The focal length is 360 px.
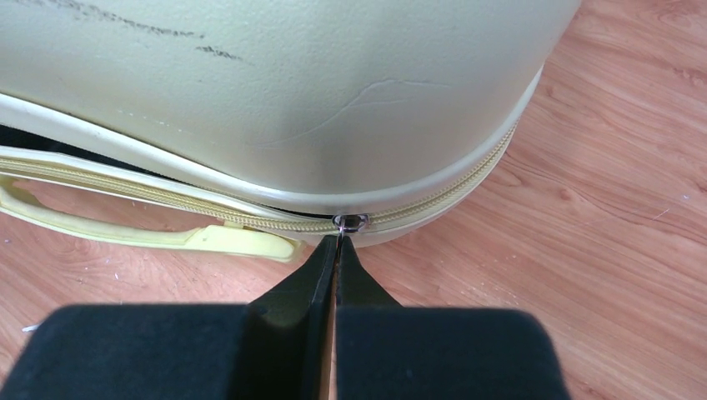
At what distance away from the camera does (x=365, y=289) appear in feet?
0.291

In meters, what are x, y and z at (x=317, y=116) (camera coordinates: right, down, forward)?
(-0.009, -0.022, 0.095)

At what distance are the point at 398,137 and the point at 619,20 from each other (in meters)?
0.305

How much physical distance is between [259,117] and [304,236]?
0.066m

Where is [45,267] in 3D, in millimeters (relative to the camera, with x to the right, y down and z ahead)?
(-227, 52, 264)

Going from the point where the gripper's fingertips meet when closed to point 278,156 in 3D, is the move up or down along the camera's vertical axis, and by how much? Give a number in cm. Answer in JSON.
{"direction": "up", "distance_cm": 3.2}

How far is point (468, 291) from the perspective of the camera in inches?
9.56

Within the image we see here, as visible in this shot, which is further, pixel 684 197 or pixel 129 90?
pixel 684 197

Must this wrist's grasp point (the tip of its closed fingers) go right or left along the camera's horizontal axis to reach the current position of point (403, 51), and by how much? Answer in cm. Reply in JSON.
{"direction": "right", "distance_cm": 1.9}

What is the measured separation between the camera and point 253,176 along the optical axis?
0.116m

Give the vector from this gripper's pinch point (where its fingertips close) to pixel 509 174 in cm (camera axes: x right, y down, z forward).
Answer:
(12.3, -3.7, 11.3)

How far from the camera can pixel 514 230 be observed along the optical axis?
251 mm

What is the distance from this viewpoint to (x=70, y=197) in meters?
0.278

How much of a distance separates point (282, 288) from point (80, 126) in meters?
0.076

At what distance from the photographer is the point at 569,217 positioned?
0.825ft

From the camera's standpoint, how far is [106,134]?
10.5cm

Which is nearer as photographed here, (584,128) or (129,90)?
(129,90)

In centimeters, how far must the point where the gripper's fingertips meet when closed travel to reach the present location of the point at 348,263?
4.0

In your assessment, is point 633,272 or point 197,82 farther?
point 633,272

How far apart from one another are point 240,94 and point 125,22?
2.8 centimetres

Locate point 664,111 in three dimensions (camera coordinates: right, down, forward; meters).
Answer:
(0.237, -0.065, 0.268)

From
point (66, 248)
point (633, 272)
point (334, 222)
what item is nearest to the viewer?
point (334, 222)

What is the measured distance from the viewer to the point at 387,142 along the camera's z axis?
10.7 centimetres

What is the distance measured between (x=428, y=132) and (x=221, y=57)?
6.1 centimetres

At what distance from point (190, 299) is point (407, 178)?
20.0 centimetres

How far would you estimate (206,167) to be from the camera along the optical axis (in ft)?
0.378

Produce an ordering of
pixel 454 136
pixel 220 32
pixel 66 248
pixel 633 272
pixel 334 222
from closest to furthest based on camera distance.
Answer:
pixel 220 32
pixel 454 136
pixel 334 222
pixel 633 272
pixel 66 248
